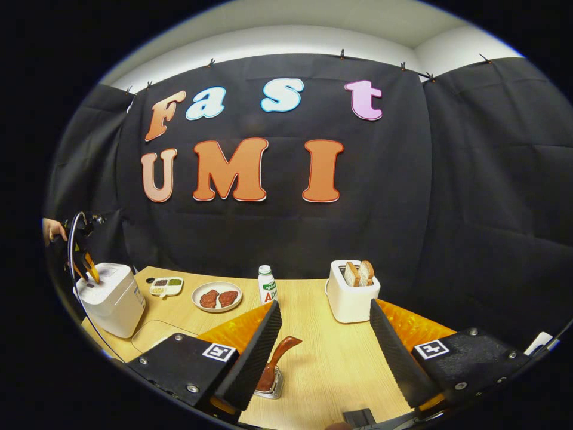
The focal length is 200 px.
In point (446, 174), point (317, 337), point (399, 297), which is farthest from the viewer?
point (399, 297)

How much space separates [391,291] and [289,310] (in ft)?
2.27

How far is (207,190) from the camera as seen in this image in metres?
0.83

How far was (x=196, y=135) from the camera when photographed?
0.77 m

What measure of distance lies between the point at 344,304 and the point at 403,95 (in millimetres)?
1159

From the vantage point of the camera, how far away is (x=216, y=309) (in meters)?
0.58

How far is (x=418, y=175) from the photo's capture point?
808 millimetres

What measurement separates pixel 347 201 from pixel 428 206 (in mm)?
485

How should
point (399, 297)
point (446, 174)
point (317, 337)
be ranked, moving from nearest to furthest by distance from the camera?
1. point (317, 337)
2. point (446, 174)
3. point (399, 297)

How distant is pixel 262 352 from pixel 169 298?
2.716ft

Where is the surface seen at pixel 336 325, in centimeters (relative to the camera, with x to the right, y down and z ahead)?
(13.6, 38.2, 48.7)

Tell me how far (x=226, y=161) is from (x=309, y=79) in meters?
0.59

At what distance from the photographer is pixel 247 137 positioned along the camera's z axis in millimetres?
771

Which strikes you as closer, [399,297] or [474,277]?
[474,277]

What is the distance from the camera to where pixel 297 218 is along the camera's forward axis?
0.85m

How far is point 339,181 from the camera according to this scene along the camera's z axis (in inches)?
32.10

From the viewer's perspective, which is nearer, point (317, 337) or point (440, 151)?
point (317, 337)

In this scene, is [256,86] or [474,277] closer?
[474,277]

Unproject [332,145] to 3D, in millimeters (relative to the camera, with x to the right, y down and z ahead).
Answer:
(186, -343, 771)

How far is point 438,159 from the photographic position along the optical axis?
0.75 metres

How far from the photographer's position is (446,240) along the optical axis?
2.256ft

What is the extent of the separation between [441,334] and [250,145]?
2.800 ft

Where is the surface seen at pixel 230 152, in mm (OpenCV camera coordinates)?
(-256, -305, 786)
